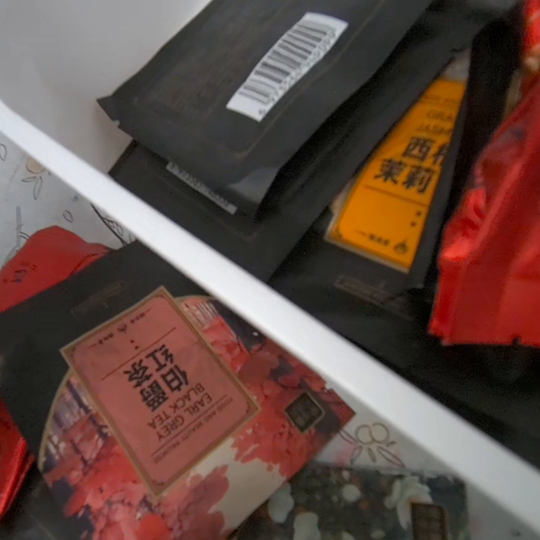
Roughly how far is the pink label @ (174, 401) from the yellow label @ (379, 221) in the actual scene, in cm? about 7.0cm
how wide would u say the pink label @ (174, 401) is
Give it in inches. about 1.4in
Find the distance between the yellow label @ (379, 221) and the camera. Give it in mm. about 104mm
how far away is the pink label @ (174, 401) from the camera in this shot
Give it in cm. about 11.7cm
